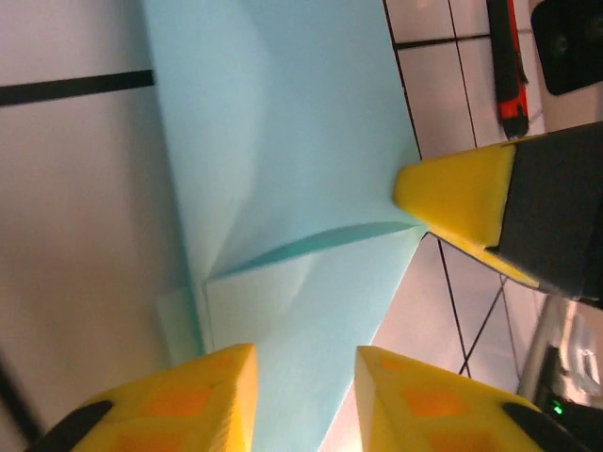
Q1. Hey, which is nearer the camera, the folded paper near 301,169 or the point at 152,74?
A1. The point at 152,74

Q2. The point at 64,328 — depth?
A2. About 0.079 m

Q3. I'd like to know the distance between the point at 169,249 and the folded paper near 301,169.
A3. About 0.059 m

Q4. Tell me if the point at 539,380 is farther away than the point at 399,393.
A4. Yes

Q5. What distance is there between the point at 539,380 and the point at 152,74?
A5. About 0.446 m

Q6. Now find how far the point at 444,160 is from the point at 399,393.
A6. About 0.088 m

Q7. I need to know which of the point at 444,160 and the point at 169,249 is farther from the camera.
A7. The point at 444,160

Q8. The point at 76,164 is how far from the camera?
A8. About 0.083 m

